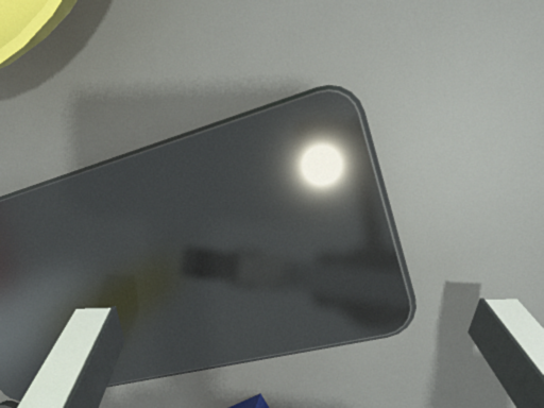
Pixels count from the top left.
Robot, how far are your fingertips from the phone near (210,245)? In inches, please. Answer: Roughly 1.4in.
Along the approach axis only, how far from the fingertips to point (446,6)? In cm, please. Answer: 4.2cm more.
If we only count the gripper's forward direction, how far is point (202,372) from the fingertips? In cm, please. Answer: 1.8cm ahead.
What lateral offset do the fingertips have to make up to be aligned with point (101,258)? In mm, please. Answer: About 63mm left.
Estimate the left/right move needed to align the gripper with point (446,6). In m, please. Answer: 0.042m right, approximately.
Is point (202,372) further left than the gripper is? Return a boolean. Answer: True
